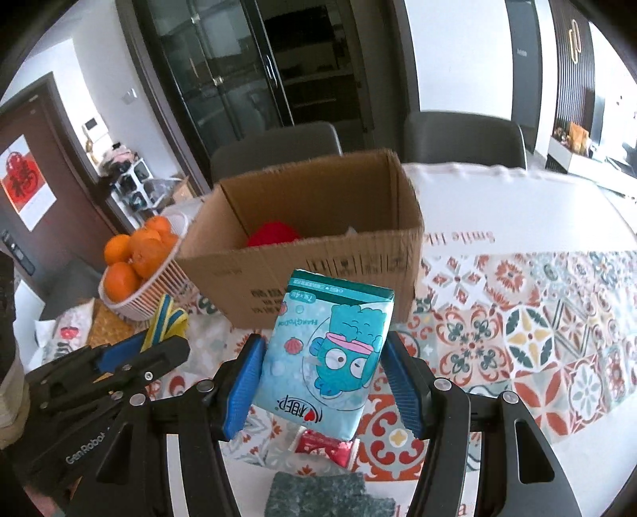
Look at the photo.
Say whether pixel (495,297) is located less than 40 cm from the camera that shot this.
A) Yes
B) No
A)
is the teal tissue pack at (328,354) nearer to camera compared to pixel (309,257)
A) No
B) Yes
B)
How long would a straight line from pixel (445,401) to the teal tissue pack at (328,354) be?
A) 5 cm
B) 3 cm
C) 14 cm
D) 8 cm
A)
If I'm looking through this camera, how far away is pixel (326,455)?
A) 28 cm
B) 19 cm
B)
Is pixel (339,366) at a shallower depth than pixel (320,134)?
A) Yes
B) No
A)
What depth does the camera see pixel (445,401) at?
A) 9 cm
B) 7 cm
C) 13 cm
B)
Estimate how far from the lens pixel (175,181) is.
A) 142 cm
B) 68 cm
A)
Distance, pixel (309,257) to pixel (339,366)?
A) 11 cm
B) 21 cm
A)
